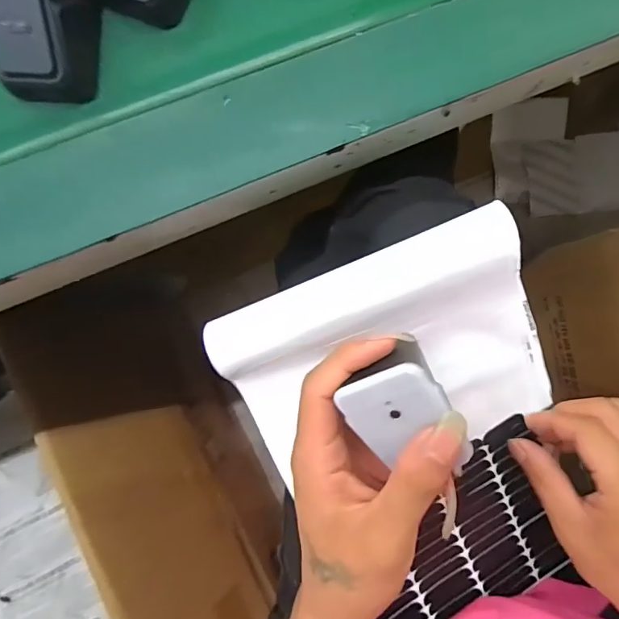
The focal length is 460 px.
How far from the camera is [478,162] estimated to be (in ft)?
3.05

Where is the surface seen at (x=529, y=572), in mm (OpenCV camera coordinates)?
(158, 185, 309)

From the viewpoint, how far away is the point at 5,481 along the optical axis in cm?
61.9

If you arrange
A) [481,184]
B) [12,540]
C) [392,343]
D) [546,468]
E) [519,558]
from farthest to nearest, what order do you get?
[481,184], [12,540], [519,558], [546,468], [392,343]

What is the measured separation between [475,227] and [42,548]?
0.63 meters

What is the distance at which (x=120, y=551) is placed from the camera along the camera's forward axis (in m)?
0.58

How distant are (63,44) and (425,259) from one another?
20.0cm

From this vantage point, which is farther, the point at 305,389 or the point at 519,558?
the point at 519,558

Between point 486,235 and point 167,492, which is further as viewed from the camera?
point 167,492

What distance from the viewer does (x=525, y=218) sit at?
943 millimetres

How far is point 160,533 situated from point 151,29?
1.875ft

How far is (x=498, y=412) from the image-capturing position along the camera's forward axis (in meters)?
0.29

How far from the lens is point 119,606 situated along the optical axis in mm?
556

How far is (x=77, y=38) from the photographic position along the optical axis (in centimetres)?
24.4

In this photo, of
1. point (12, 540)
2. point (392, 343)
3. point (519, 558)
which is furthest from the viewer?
point (12, 540)

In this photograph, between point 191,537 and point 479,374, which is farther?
point 191,537

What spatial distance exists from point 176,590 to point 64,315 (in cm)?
35.6

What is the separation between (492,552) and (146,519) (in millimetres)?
456

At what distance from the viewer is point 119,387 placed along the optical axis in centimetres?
65.7

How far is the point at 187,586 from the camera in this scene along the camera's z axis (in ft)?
2.03

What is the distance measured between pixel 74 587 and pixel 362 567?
54.8cm

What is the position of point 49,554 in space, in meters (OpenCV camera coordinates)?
(-0.293, 0.286, 0.613)

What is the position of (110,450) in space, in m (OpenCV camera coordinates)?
(-0.232, 0.171, 0.624)
